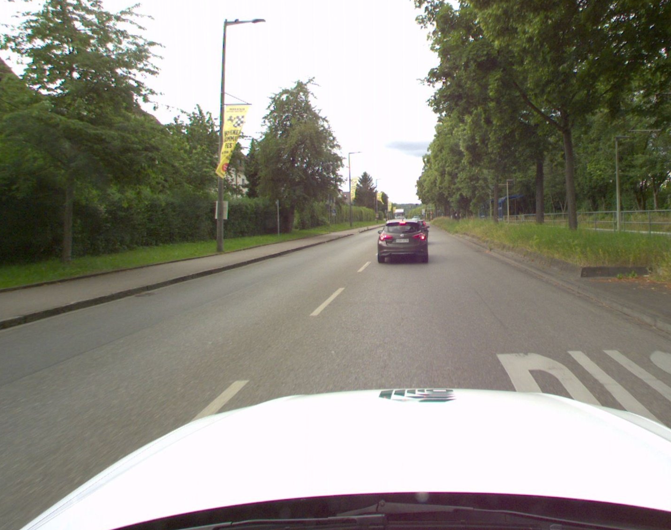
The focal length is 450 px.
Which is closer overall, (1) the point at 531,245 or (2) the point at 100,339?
(2) the point at 100,339

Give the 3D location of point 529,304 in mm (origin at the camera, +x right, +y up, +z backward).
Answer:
(3428, -694, -7630)

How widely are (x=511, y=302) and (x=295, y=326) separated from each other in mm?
3811

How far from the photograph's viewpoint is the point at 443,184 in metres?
53.8

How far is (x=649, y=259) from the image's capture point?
31.6ft

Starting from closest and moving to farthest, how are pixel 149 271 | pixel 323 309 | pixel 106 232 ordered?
1. pixel 323 309
2. pixel 149 271
3. pixel 106 232

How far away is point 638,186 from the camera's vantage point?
119 ft

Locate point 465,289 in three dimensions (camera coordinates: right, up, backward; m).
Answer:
(2.84, -0.52, -9.51)

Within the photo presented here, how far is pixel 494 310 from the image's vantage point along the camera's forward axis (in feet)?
23.8

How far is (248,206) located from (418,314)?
1115 inches

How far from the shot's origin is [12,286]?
11.9 m

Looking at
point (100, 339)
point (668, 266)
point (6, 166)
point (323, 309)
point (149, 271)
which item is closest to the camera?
point (100, 339)

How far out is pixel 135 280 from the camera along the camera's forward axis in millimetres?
13276

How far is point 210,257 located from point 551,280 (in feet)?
48.6

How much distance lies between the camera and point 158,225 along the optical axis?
77.8 ft

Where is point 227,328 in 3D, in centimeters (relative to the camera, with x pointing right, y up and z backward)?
(-152, -91, -726)

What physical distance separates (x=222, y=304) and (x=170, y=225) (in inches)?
660

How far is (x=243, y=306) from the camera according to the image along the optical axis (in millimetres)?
9225

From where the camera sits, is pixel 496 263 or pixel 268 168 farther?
pixel 268 168

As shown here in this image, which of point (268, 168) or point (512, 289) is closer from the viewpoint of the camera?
point (512, 289)

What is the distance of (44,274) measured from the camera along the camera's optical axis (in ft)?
44.1

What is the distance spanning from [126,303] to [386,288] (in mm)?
5411

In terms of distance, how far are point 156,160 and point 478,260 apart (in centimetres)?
1125
